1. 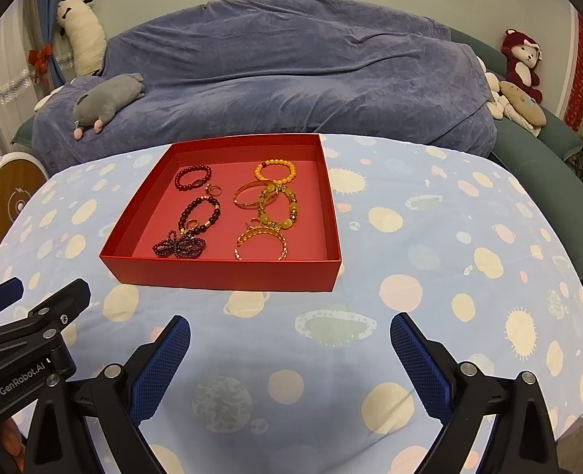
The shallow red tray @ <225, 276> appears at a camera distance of 21.4 cm.
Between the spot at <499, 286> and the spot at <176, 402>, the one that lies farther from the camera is the spot at <499, 286>.
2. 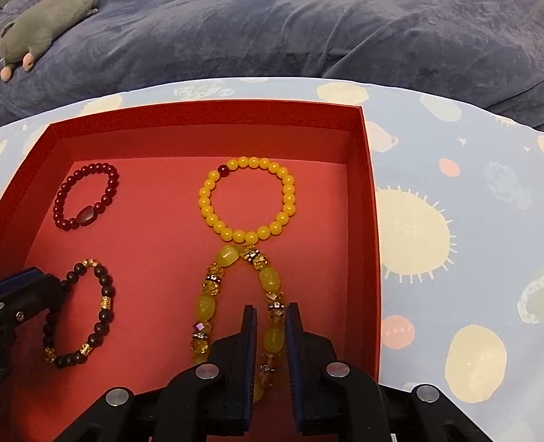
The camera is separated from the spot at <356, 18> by 51.8 cm.
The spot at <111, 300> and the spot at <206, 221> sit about 7.5 cm from each other.
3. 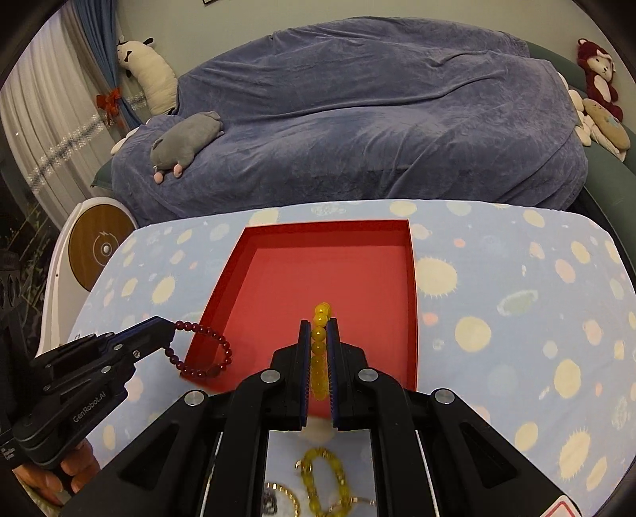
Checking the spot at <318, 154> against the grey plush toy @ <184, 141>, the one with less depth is the spot at <318, 154>.
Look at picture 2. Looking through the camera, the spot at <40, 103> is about 64.1 cm away.
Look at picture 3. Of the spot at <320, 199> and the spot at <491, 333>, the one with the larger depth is the spot at <320, 199>.
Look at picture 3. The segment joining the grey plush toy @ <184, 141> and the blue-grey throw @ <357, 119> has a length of 74.7 cm.
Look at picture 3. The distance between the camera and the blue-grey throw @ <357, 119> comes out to 79.5 cm.
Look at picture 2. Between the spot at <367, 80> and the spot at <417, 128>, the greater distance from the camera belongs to the spot at <367, 80>.
